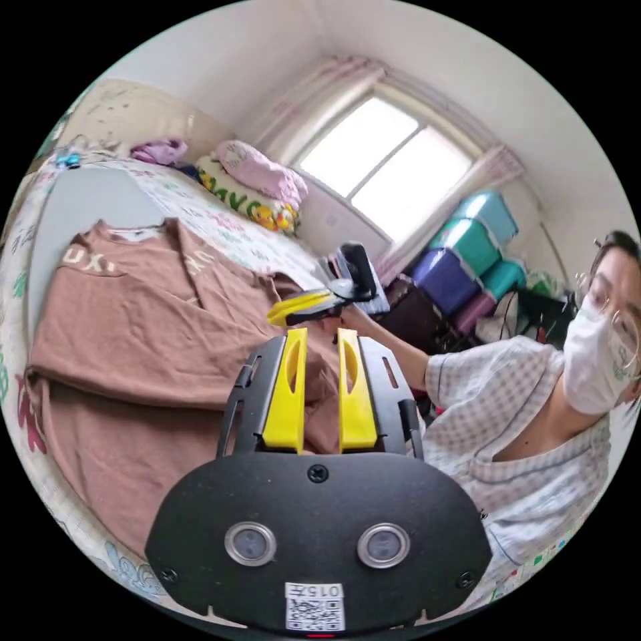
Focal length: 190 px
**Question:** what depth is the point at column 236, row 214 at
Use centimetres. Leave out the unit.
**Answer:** 105.7

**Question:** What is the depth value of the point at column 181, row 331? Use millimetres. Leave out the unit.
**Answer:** 250

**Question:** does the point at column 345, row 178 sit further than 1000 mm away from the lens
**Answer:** Yes.

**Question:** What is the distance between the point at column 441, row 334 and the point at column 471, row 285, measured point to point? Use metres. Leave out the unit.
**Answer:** 0.433

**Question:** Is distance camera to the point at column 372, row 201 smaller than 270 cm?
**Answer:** Yes.

